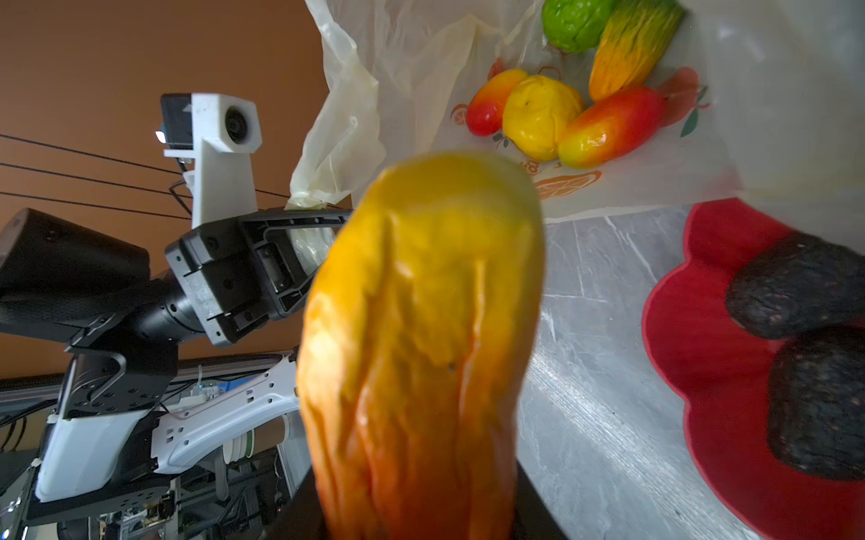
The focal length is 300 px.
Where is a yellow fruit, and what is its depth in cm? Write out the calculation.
Pixel: (545, 104)
Edges: (508, 98), (564, 129)
Apparent size = sqrt((564 - 508)**2 + (129 - 98)**2) = 64 px
Actual size ~ 6.1 cm
Depth = focal length * actual size / apparent size = 300 * 6.1 / 64 = 28.6 cm
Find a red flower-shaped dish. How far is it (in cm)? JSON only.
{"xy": [713, 362], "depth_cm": 21.2}
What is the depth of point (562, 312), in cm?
31.2
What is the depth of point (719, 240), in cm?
20.6
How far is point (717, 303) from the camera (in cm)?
21.2
